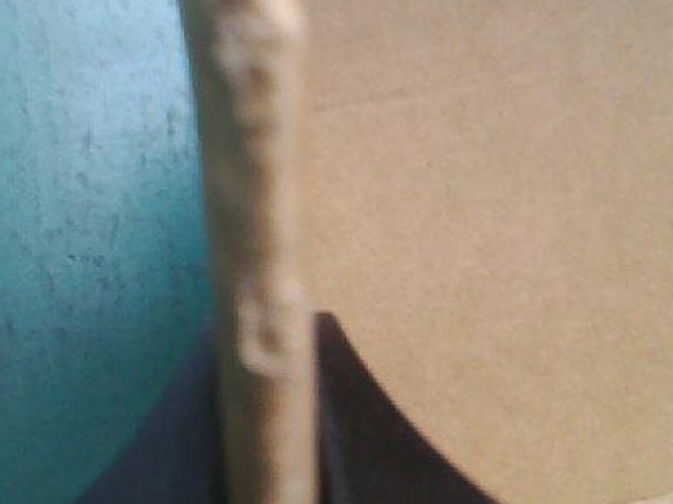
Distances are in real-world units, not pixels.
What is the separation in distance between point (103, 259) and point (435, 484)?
23.4 cm

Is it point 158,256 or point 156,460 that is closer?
point 156,460

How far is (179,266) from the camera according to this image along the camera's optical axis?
0.299 metres

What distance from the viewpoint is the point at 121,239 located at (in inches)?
11.60

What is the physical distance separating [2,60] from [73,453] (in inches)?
5.62

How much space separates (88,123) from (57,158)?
0.017m

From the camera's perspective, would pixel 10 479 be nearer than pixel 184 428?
No

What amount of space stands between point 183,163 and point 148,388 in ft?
0.271

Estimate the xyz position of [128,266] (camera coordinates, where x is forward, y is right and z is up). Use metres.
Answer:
(0.294, -0.075, -0.005)

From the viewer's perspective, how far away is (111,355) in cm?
29.0

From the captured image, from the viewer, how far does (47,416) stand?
28.3 centimetres

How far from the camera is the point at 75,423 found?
28.5cm

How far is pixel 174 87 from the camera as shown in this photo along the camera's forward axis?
0.999 ft

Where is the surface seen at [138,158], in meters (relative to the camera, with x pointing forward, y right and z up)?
(0.299, -0.074, 0.035)

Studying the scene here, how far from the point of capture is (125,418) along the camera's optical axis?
290 millimetres

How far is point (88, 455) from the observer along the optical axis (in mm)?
285

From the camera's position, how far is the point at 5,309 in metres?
0.282

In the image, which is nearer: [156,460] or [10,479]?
[156,460]

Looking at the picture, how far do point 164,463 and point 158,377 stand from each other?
8.65 inches

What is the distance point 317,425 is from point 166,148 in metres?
0.229

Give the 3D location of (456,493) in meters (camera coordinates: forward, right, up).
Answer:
(0.077, 0.010, -0.021)
